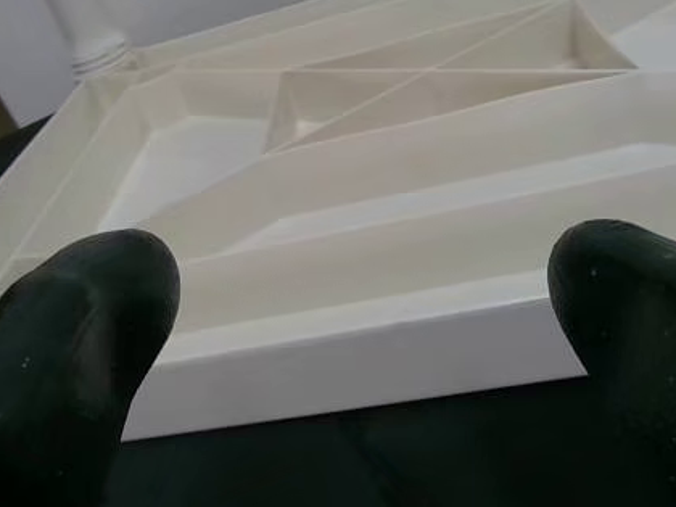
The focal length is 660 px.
1. If I'm looking through this camera, how far away is point (362, 465)?
a) 17.9 cm b) 70.3 cm c) 28.2 cm d) 44.6 cm
a)
2. Estimate the distance between the camera and point (639, 327).
a) 15.4 cm b) 4.2 cm c) 8.1 cm d) 29.4 cm
c)
3. Checking: how far is point (152, 259) from my camera right now?
a) 5.6 cm b) 9.1 cm
b)
4. Report the depth value at point (348, 422).
a) 18.9 cm b) 37.0 cm c) 9.7 cm d) 72.3 cm
a)
5. Is point (0, 350) located more distant from the camera compared to point (612, 324)?
a) No b) Yes
a)
6. What distance is point (441, 462) from the camera at?
a) 8.1 cm b) 17.3 cm
b)
